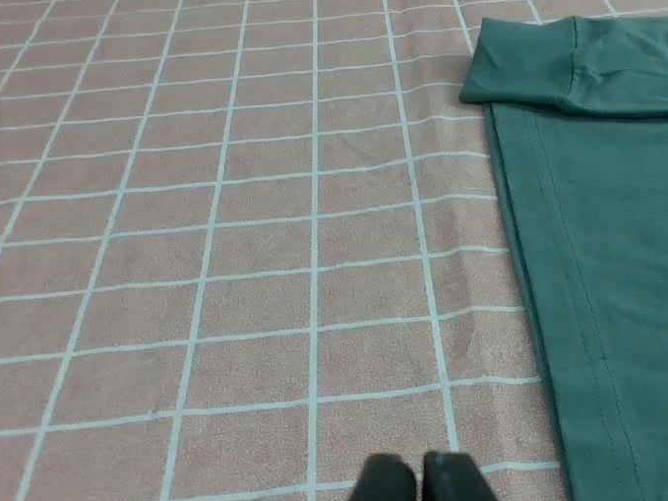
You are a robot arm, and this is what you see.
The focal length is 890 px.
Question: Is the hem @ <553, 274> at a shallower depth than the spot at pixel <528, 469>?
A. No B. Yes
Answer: A

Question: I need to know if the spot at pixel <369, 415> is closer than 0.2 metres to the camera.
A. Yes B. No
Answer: B

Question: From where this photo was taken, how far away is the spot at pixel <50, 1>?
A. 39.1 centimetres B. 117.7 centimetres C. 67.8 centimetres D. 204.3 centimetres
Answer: C

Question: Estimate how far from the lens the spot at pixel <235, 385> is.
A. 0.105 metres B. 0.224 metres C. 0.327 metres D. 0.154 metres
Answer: C

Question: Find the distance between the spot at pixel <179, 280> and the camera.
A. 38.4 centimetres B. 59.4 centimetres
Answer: A

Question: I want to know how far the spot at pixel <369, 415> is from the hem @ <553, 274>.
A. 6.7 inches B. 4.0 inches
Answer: B

